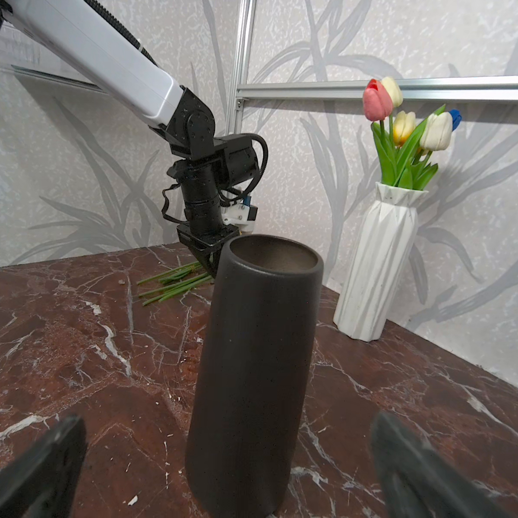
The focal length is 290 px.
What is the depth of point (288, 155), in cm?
76.3
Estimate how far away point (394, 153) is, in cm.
42.2
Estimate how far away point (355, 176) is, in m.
0.639
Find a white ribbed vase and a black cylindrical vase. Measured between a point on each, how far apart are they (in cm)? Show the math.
White ribbed vase: pixel (389, 225), depth ≈ 43.5 cm
Black cylindrical vase: pixel (254, 367), depth ≈ 19.3 cm
Offset across the image ≈ 25.4 cm
Depth offset = 43.5 − 19.3 = 24.2 cm
Distance = √(offset across the image² + depth offset²) = √(25.4² + 24.2²) = 35.1 cm
